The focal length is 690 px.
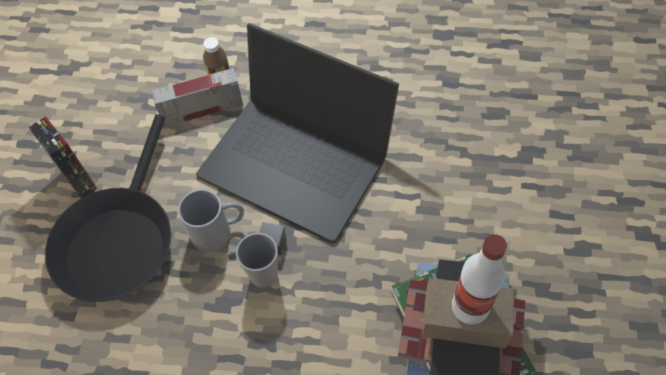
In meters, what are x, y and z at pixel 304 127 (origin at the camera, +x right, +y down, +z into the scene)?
(-0.061, -0.127, 1.465)

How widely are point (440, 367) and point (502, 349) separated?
0.120 meters

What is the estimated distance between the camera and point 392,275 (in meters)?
1.304

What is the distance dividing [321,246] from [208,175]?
282mm

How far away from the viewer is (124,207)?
138.7 cm

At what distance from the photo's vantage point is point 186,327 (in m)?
1.266

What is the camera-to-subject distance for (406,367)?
1.214 m

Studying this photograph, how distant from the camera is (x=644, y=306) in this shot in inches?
49.50

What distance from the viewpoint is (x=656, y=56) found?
1543 mm

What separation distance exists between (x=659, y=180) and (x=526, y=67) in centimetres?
37.3

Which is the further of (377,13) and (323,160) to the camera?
(377,13)

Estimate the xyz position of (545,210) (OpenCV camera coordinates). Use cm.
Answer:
(42.1, 4.6, 136.1)

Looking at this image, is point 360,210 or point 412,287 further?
point 360,210

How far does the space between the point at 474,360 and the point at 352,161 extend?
0.487m

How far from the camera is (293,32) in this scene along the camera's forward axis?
1615 mm

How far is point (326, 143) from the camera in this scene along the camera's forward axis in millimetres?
1441

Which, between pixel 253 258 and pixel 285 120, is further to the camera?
pixel 285 120
